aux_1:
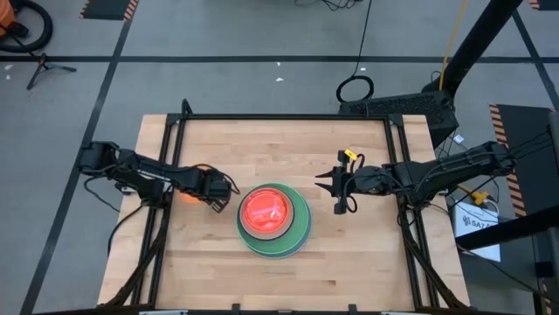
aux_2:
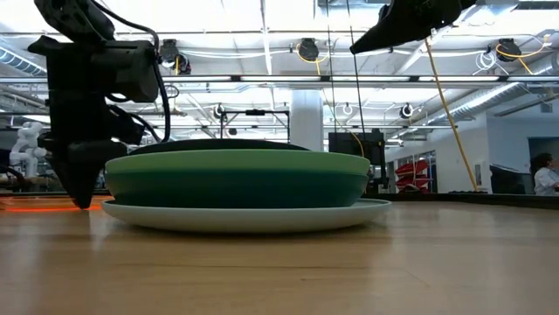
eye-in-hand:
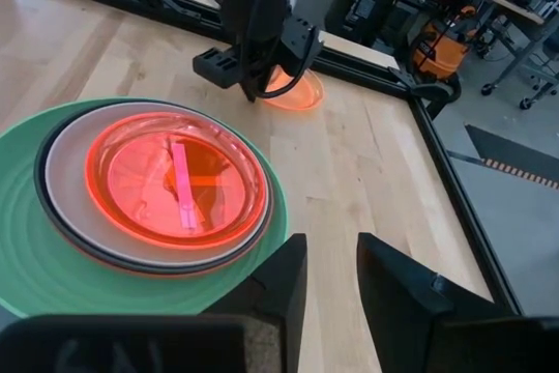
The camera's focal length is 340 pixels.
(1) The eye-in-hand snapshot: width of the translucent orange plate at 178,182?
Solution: roughly 15.3 cm
